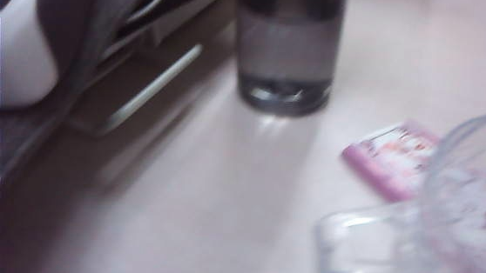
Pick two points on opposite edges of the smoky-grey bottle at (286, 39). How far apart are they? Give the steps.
Actual size ≈ 6.7 cm
Endpoints: (236, 39), (340, 39)
Size in the image = 340 - 236 = 104 px
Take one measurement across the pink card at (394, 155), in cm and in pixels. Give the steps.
Actual size ≈ 4.2 cm
Endpoints: (368, 136), (421, 176)
Size in the image = √((421 - 368)² + (176 - 136)²) = 66 px
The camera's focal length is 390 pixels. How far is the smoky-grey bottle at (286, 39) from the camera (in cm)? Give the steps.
Distance = focal length × actual size / size in the image = 390 × 6.7 / 104 = 25.1 cm
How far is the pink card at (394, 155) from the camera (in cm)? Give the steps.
Distance = focal length × actual size / size in the image = 390 × 4.2 / 66 = 24.8 cm
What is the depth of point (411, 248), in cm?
18.9
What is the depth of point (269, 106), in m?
0.270
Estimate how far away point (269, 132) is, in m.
0.262
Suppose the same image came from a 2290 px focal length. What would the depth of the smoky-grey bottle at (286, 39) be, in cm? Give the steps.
Distance = focal length × actual size / size in the image = 2290 × 6.7 / 104 = 147.5 cm
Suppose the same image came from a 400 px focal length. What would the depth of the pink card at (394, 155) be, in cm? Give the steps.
Distance = focal length × actual size / size in the image = 400 × 4.2 / 66 = 25.5 cm
